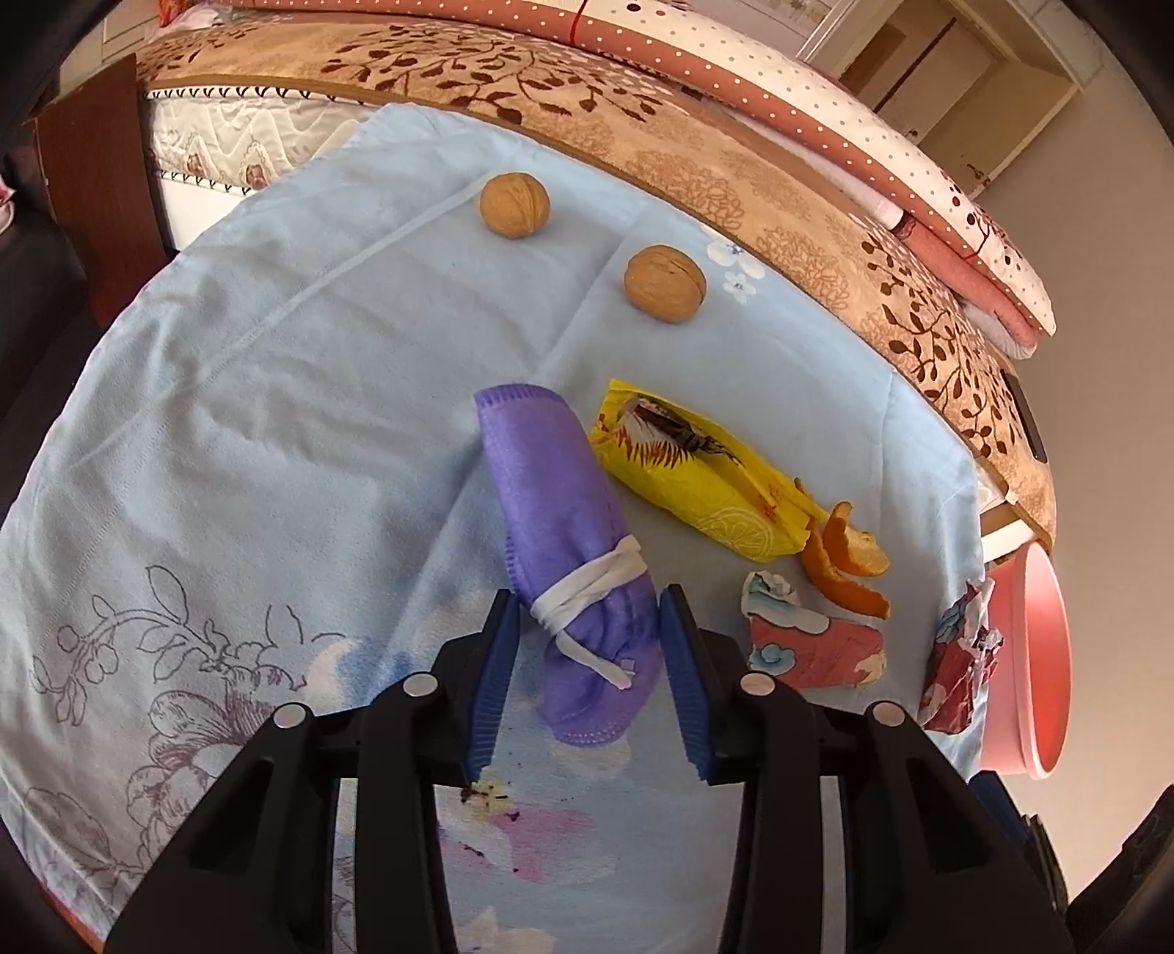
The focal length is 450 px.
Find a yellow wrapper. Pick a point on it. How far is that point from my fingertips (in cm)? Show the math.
Where the fingertips would meet: at (587, 602), depth ≈ 13.1 cm
Yellow wrapper: at (682, 461), depth ≈ 14.6 cm
Ahead = object depth − fingertip depth = 14.6 − 13.1 = 1.5 cm
Right of the fingertips ≈ 3.1 cm
Down from the fingertips ≈ -4.2 cm
Total distance = √(ahead² + right² + down²) = √(1.5² + 3.1² + (-4.2)²) = 5.4 cm
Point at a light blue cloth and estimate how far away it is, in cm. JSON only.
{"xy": [254, 511], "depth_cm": 11.0}
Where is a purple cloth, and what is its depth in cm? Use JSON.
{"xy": [564, 518], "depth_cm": 11.5}
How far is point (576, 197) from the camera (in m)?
0.221
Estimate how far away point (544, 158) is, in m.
0.220
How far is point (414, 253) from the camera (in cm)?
17.0
